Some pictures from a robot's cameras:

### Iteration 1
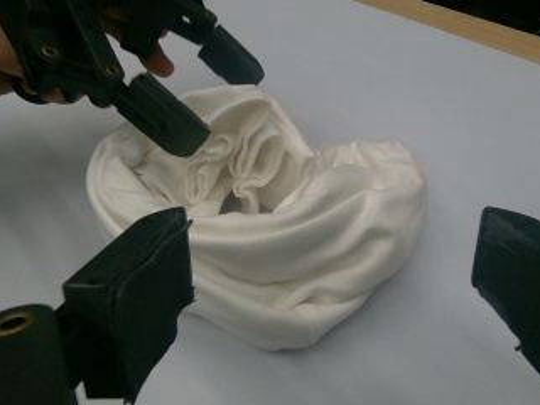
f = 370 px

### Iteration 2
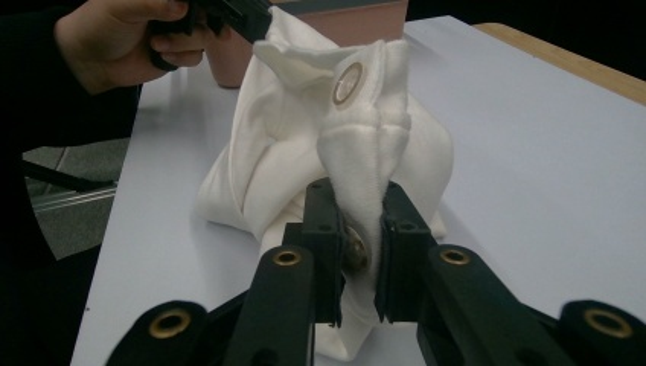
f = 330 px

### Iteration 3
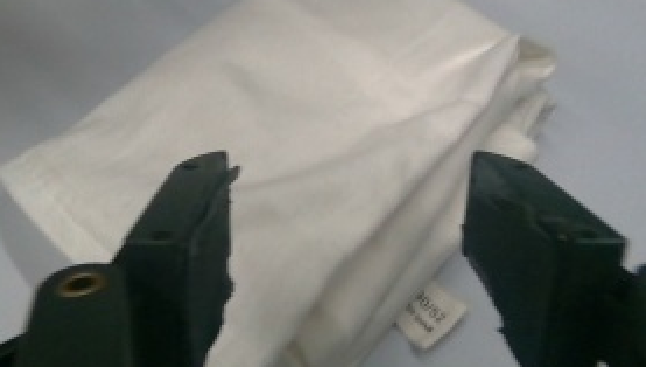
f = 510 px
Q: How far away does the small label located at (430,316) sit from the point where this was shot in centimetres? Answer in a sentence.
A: From the lens, the small label located at (430,316) is about 16.8 centimeters away.
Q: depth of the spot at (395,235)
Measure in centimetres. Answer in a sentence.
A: In this image, the depth of the spot at (395,235) is roughly 16.4 centimeters.
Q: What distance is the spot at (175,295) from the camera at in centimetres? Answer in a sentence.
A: The distance between the lens and the spot at (175,295) is 6.9 centimeters.
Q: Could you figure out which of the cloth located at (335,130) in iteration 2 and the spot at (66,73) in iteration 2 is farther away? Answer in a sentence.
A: Of the two, the cloth located at (335,130) in iteration 2 and the spot at (66,73) in iteration 2, the farther is the spot at (66,73) in iteration 2.
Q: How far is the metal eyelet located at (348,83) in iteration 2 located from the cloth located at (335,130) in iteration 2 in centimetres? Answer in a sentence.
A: The segment joining the metal eyelet located at (348,83) in iteration 2 and the cloth located at (335,130) in iteration 2 has a length of 1.7 centimeters.
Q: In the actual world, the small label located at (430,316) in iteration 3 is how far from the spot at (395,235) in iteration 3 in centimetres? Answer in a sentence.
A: From the small label located at (430,316) in iteration 3 to the spot at (395,235) in iteration 3 it is 2.9 centimeters.
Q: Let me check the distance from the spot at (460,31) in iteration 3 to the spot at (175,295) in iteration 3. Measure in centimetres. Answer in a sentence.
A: A string stretched from the spot at (460,31) in iteration 3 to the spot at (175,295) in iteration 3 would measure 16.7 centimeters.
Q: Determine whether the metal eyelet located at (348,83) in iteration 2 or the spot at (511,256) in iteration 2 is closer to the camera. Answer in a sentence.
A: Comparing the metal eyelet located at (348,83) in iteration 2 and the spot at (511,256) in iteration 2, the smaller distance from the camera belongs to the metal eyelet located at (348,83) in iteration 2.
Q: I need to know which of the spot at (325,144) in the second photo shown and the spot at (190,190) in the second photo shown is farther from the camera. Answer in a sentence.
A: For the spot at (325,144) in the second photo shown versus the spot at (190,190) in the second photo shown, the deeper object is the spot at (190,190) in the second photo shown.
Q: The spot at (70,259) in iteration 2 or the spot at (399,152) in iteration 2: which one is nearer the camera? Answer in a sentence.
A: Looking at the spot at (70,259) in iteration 2 and the spot at (399,152) in iteration 2, the camera sits closer to the spot at (399,152) in iteration 2.
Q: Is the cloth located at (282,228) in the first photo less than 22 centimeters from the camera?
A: yep
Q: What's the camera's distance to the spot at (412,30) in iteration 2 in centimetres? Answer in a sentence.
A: The camera depth at the spot at (412,30) in iteration 2 is 52.8 centimeters.
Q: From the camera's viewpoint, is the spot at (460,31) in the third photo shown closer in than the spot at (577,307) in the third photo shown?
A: nope
